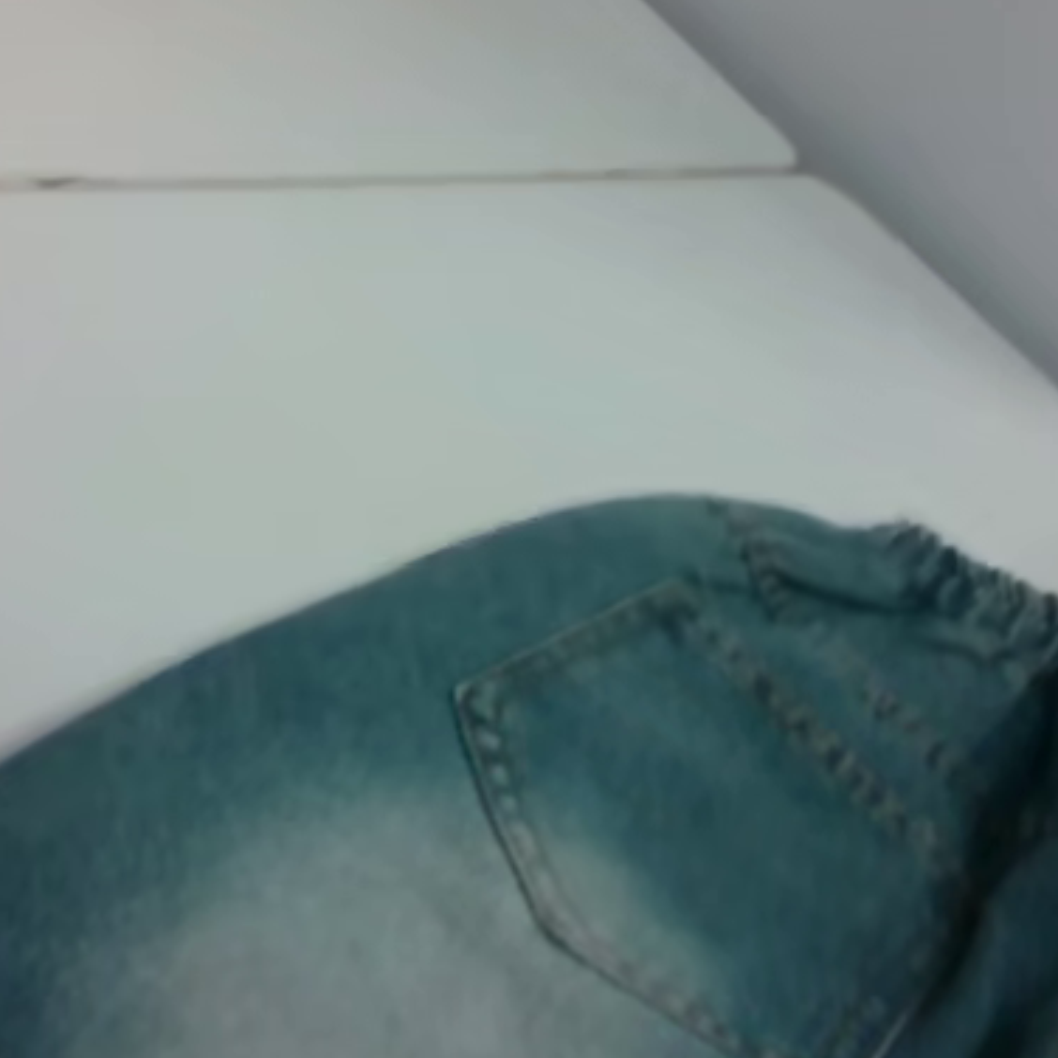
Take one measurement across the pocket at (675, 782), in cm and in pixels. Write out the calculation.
Physical span ≈ 12.4 cm
Endpoints: (499, 668), (945, 958)
Span in pixels = sqrt((945 - 499)^2 + (958 - 668)^2) = 532 px
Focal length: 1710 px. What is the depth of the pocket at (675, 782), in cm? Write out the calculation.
Depth = focal length * physical span / span in pixels = 1710 * 12.4 / 532 = 39.9 cm
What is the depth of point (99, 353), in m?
0.402
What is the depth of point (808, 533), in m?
0.486
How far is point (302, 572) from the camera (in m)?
0.384
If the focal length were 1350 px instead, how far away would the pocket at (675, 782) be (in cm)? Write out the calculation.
Depth = focal length * physical span / span in pixels = 1350 * 12.4 / 532 = 31.5 cm
